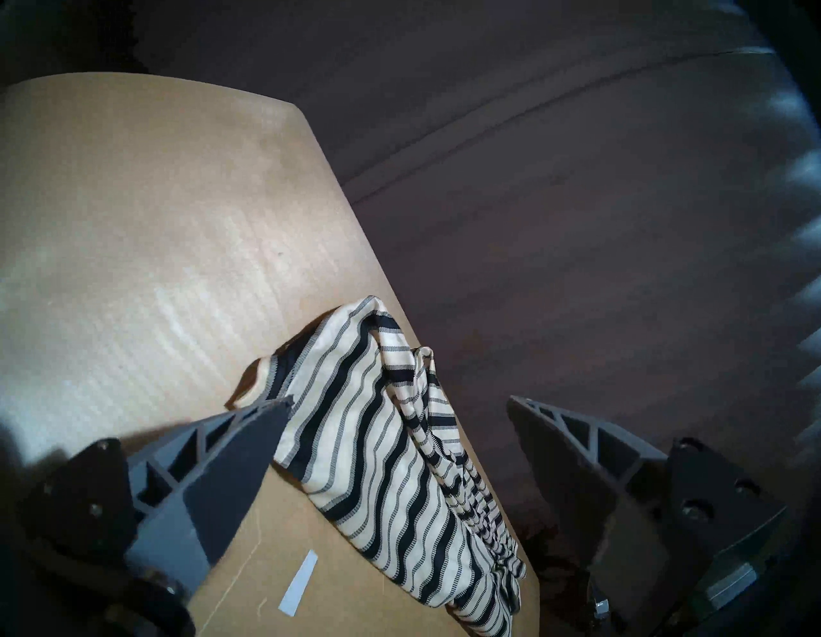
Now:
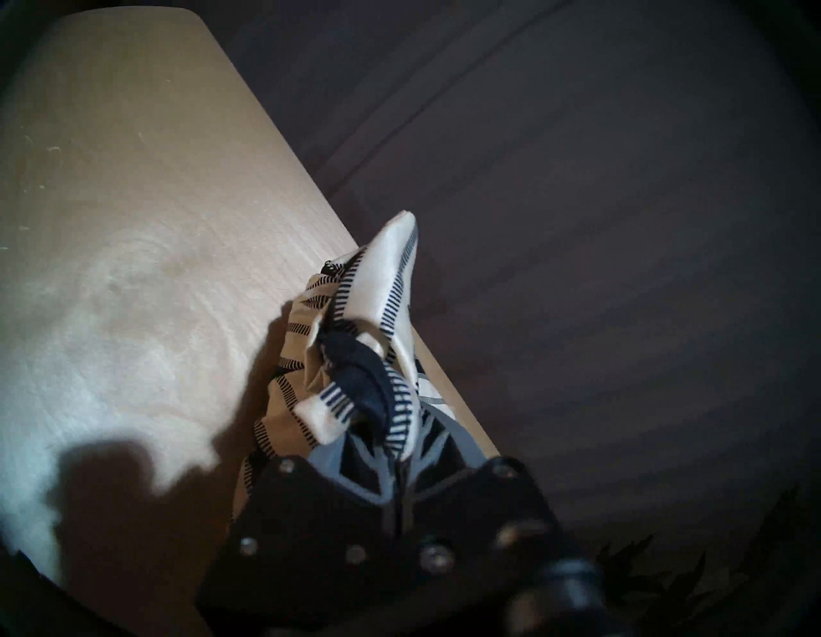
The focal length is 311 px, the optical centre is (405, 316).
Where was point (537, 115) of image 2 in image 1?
[504, 196]
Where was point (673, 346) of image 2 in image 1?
[581, 372]
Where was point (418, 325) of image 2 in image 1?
hidden
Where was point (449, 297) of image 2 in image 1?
[417, 321]
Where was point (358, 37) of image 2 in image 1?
[374, 99]
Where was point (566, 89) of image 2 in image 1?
[529, 180]
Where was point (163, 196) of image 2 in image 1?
[339, 284]
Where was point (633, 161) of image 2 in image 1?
[567, 240]
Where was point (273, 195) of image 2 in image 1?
[372, 275]
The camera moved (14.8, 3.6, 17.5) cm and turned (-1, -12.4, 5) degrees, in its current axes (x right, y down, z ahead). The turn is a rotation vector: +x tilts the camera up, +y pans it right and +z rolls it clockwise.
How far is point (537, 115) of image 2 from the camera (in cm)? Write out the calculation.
In image 1: (504, 196)
Lens distortion: too large to triangulate
Depth ≈ 59.4 cm
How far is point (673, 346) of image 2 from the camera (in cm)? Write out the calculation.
In image 1: (581, 372)
Lens distortion: too large to triangulate
Depth ≈ 67.1 cm
